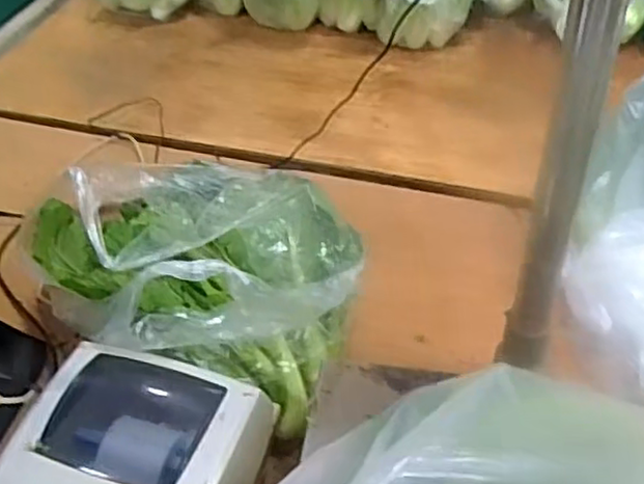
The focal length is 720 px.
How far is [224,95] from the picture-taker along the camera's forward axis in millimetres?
1103

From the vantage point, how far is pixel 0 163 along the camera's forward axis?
37.34 inches

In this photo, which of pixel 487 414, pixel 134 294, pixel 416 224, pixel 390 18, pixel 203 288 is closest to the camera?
pixel 487 414

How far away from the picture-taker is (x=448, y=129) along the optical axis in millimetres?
1048

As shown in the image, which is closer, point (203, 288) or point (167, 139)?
point (203, 288)

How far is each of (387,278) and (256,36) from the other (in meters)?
0.501

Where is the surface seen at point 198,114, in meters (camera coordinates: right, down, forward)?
(-0.182, -0.188, 1.063)

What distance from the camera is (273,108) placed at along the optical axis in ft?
3.565

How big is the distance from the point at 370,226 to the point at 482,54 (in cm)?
41.6

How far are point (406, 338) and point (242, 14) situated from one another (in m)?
0.701

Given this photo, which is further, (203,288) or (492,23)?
(492,23)

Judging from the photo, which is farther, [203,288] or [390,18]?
[390,18]

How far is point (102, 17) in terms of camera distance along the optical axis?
125.9cm

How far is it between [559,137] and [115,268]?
0.409 metres

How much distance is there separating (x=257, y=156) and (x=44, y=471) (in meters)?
0.560

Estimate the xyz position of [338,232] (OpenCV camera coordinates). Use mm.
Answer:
(17, -10, 749)

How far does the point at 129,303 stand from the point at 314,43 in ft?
2.395

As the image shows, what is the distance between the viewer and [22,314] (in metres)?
0.807

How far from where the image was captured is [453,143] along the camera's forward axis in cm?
102.6

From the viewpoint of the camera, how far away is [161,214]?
75.6 centimetres

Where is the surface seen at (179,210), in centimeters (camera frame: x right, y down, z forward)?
(-15.1, -3.4, 76.2)

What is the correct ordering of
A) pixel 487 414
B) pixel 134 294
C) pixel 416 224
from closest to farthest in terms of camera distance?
pixel 487 414 → pixel 134 294 → pixel 416 224

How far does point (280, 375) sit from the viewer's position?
69.3 centimetres
